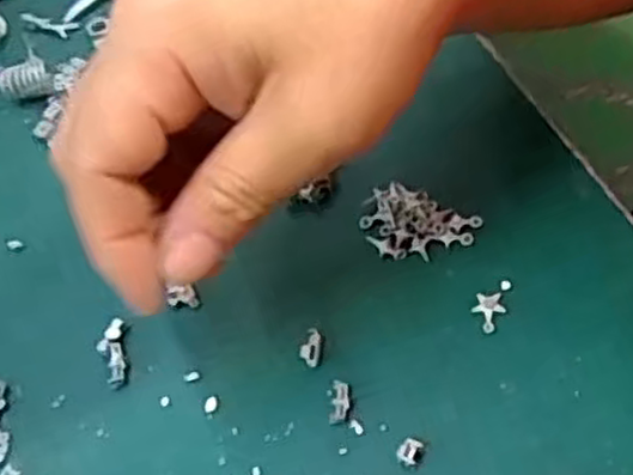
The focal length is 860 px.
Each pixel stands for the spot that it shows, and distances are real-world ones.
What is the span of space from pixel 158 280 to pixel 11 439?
0.089 metres

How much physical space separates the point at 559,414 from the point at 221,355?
0.109 m

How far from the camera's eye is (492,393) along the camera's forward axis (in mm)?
259

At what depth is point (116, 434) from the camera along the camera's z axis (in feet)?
0.911

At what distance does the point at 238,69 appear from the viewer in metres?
0.214

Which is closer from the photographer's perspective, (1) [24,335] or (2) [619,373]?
(2) [619,373]

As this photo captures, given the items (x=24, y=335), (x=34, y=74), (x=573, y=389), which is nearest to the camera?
(x=573, y=389)

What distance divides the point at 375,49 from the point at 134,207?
71 mm

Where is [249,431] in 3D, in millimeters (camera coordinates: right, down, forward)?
(-20, 60, 268)

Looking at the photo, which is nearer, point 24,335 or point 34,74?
point 24,335

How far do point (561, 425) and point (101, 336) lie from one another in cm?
15.1

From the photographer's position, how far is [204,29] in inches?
8.18

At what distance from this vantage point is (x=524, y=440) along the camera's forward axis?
0.248 m

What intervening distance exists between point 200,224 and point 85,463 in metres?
0.094

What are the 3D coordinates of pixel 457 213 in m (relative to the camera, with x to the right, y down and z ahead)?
(0.049, -0.008, 0.297)

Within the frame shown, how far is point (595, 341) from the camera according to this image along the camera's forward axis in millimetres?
261

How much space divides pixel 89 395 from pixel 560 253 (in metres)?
0.159

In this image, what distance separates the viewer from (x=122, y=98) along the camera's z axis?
0.209 metres

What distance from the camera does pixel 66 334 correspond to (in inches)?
11.82

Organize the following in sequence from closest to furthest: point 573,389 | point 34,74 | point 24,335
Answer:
point 573,389, point 24,335, point 34,74

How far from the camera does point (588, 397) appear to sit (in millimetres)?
252

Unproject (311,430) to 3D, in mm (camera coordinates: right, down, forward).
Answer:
(-1, 59, 264)
